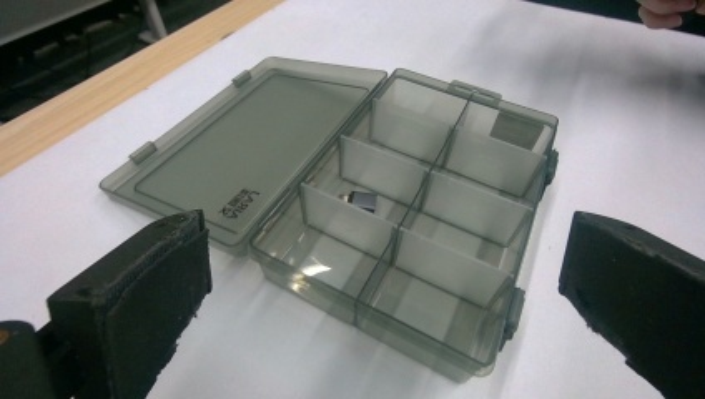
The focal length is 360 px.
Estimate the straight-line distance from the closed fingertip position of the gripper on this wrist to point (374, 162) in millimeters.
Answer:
132

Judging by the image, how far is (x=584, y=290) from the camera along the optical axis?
0.08 meters

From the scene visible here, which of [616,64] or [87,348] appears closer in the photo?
[87,348]

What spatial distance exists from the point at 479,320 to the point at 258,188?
0.555 feet

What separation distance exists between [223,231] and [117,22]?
6.989ft

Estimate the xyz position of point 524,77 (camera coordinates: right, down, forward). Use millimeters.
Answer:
(176, -125, 368)

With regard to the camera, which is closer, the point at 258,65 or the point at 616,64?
the point at 258,65

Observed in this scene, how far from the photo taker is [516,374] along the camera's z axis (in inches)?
7.53

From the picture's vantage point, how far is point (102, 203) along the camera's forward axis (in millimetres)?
252

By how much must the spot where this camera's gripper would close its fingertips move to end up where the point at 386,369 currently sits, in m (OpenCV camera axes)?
(0.008, 0.083, 0.077)

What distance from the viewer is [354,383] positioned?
0.611ft

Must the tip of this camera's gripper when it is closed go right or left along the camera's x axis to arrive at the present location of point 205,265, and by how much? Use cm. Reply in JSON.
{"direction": "left", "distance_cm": 4.4}

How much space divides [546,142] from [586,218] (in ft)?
0.67

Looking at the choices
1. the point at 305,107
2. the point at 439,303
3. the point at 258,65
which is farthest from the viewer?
the point at 258,65

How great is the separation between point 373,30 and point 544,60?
193 mm

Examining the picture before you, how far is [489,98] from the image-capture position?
0.28 meters

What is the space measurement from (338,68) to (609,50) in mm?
315

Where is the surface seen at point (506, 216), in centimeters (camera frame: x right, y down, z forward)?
(9.3, 1.0, 21.8)

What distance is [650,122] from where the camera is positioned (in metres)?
0.33

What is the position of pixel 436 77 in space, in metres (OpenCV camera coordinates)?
(0.085, -0.124, 0.365)

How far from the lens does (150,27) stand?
65.58 inches

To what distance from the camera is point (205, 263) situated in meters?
0.08

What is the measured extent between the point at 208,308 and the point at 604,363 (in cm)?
22.3

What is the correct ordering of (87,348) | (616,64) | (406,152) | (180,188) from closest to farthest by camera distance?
1. (87,348)
2. (180,188)
3. (406,152)
4. (616,64)

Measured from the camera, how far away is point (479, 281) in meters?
0.19

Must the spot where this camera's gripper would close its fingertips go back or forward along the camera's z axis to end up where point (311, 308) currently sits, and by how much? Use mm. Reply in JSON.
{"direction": "forward", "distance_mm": 97}

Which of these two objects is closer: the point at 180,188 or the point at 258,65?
the point at 180,188
